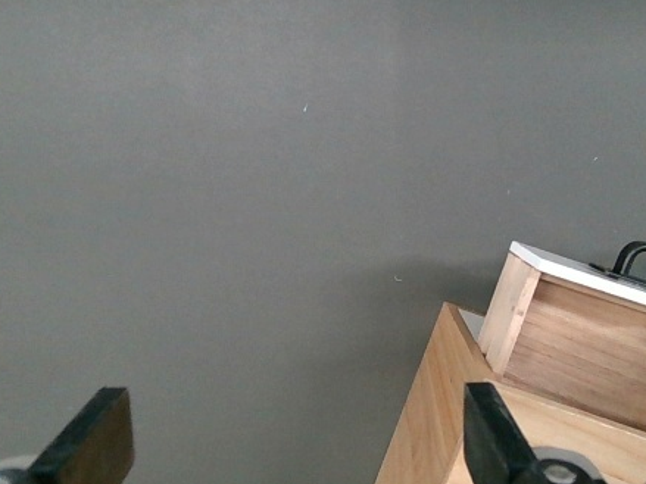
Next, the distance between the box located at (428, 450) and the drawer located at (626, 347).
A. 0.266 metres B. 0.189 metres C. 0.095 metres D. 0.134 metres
B
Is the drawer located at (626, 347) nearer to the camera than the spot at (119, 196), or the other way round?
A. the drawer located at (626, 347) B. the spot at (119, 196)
A
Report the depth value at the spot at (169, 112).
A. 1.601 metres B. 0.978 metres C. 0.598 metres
C
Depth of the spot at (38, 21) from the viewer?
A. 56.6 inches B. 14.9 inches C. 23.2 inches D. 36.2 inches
C
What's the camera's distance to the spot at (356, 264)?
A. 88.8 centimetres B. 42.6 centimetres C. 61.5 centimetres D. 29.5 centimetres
C
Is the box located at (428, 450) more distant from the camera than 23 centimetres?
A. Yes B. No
A
